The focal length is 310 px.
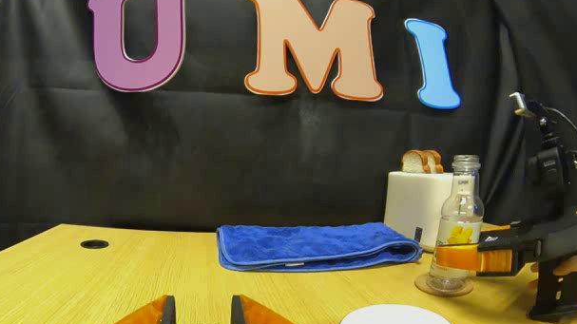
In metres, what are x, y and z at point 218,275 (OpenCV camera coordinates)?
(-0.090, 0.179, 0.387)

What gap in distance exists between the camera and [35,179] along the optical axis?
19.04 inches

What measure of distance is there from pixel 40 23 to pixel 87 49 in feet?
0.520

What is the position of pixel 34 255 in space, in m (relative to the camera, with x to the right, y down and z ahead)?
(-0.367, 0.165, 0.317)

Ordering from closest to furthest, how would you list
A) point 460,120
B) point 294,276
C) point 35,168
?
1. point 294,276
2. point 35,168
3. point 460,120

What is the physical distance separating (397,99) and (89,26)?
759 millimetres

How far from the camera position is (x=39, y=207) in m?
0.491

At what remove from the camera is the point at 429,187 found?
523mm

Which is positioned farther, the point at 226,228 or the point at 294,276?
the point at 226,228

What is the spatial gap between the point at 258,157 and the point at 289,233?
0.192 metres

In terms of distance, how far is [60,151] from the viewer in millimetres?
517

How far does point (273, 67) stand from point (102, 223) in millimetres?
543

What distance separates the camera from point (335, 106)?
0.672 m

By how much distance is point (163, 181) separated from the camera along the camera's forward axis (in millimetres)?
593

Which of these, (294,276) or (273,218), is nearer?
(294,276)

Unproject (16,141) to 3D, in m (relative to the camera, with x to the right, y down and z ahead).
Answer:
(-0.560, -0.055, 0.448)

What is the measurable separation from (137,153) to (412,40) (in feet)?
2.519

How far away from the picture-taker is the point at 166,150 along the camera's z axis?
1.944 feet

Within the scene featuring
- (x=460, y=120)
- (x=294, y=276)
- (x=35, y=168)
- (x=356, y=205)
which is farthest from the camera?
(x=460, y=120)

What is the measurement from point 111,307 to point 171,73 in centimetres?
47.6

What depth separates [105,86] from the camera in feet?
1.822

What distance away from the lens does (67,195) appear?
53.2 cm

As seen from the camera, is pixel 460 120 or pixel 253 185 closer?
pixel 253 185
